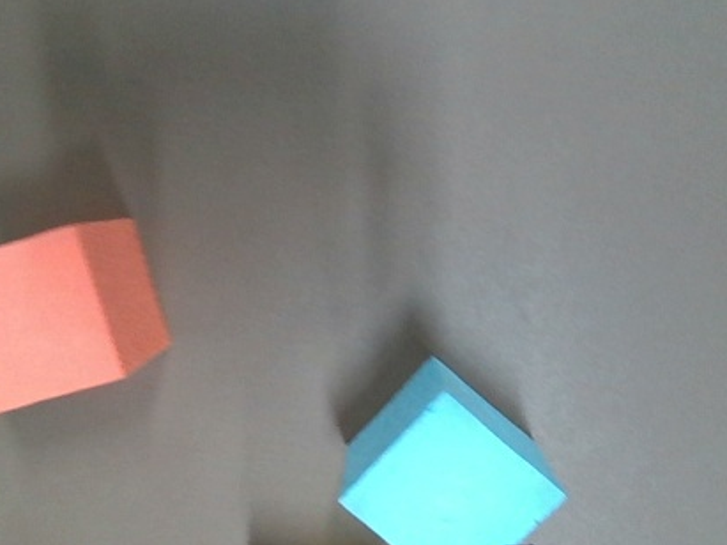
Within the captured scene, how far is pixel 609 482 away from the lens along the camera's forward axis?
1.003 ft

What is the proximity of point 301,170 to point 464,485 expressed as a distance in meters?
0.14

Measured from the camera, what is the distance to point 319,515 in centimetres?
31.1

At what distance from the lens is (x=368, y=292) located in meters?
0.30

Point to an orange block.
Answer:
[43, 317]

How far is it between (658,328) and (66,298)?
0.24 meters

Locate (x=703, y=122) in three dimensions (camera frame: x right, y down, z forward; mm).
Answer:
(140, -62, 287)

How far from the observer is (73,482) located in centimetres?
31.4

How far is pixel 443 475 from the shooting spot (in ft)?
0.80

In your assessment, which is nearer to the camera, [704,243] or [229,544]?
[704,243]

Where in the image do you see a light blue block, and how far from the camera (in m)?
(450, 478), 0.244 m

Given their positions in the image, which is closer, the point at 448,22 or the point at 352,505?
the point at 352,505

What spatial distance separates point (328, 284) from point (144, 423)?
0.11 m

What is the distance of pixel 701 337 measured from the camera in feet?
0.97

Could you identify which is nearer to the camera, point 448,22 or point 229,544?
point 448,22

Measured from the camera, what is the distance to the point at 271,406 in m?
0.31

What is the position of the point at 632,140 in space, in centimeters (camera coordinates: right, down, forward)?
(11.2, -5.5, 28.9)

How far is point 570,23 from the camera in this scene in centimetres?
28.5

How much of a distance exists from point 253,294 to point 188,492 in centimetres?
9.9
